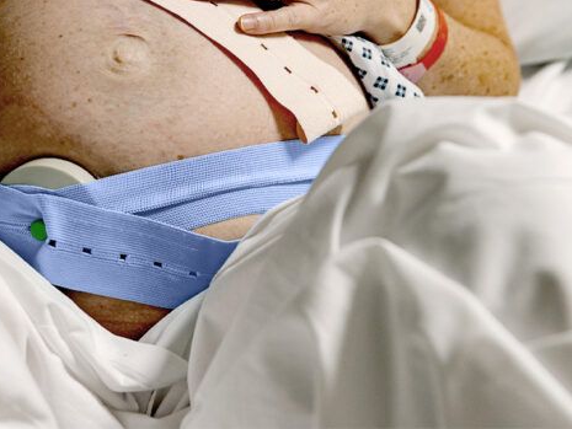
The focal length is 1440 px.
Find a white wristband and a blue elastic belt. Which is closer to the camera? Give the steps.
White wristband: at (415, 35), depth ~ 115.5 cm
Blue elastic belt: at (133, 216), depth ~ 98.1 cm
Comparison: 98.1 < 115.5
Closer: blue elastic belt
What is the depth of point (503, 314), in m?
0.759
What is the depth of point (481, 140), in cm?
81.0
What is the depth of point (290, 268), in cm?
81.6
